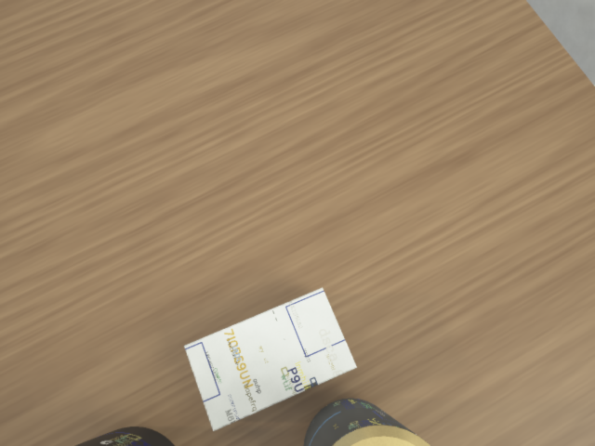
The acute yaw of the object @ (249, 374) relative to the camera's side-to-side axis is 23°.
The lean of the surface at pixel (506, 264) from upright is 90°.
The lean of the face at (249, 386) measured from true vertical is 90°.
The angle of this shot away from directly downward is 15°.
